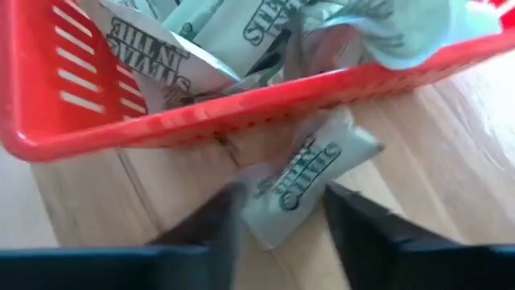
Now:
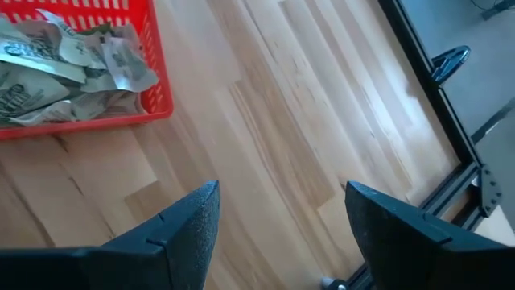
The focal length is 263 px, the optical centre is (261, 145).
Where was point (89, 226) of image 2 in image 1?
out of view
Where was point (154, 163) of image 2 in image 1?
[392, 175]
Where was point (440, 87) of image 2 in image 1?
out of view
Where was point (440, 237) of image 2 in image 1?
on the gripper
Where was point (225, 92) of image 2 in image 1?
out of view
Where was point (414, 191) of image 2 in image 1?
out of view
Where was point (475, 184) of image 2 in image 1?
out of view
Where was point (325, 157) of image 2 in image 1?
out of view
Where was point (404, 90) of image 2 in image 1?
out of view
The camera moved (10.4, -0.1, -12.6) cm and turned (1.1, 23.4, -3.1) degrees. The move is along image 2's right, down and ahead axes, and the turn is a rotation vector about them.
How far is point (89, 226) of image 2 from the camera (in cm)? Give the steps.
Match in image 1: out of view, so can't triangulate
Depth by eye ≈ 21.1 cm
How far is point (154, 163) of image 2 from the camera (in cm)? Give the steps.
Match in image 1: (392, 175)
Lens distortion: small
Without the rotation = (392, 175) rotated by (-1.1, -23.4, 3.1) degrees = (274, 180)
Shift in x = 274 - 154 = 120 px
Pixels from centre = 274 - 261 = 13 px
Depth = (focal length * move right - pixels from centre * move ahead) / shift = (263 * 10.4 - 13 * (-12.6)) / 120 = (2735.2 - (-163.8)) / 120 = 2899 / 120 = 24.2 cm
